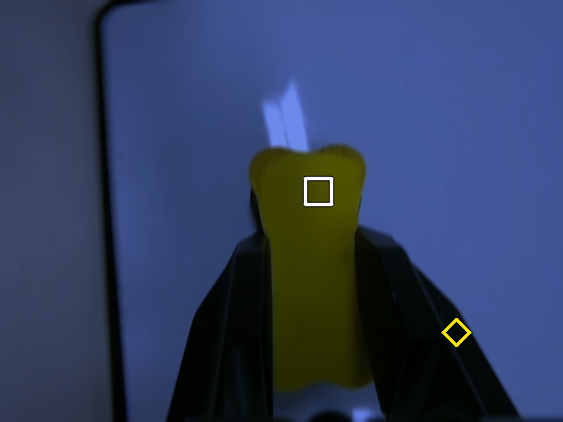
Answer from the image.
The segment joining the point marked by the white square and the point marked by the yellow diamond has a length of five centimetres.
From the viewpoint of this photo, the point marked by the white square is nine centimetres away.
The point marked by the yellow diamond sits six centimetres from the camera.
